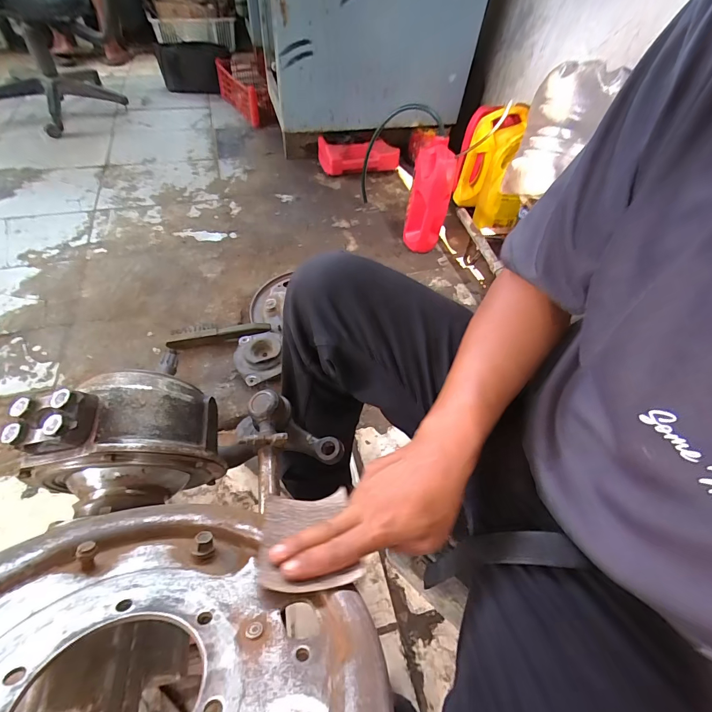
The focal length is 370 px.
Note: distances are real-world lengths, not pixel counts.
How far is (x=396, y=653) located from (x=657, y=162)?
687mm

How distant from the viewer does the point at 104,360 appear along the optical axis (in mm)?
847

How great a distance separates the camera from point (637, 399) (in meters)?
0.237

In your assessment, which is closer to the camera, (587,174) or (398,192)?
(587,174)

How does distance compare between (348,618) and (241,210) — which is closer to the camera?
(348,618)

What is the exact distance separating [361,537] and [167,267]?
3.171 feet

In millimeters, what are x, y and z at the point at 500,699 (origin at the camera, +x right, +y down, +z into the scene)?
(89, 212, 228)

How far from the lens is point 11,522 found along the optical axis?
631 millimetres

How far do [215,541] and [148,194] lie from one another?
1.296 meters

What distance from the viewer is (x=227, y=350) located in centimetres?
86.7

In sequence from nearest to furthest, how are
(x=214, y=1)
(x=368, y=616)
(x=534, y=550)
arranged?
1. (x=368, y=616)
2. (x=534, y=550)
3. (x=214, y=1)

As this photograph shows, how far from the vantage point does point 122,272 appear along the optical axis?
0.989 meters

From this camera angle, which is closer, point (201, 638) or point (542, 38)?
point (201, 638)

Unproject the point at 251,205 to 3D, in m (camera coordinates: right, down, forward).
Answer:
(-0.357, -0.512, 1.231)

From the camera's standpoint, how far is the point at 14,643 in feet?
0.729

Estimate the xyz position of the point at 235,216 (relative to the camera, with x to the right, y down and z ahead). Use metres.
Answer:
(-0.394, -0.453, 1.177)

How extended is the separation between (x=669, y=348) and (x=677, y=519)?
104 mm

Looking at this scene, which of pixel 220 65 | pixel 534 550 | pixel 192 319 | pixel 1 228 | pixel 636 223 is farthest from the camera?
pixel 220 65

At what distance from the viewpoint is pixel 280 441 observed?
15.65 inches

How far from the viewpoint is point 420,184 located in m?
1.010

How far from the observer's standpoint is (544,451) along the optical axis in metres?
0.327

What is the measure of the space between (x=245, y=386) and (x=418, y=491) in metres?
0.583

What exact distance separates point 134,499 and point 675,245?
0.483 metres
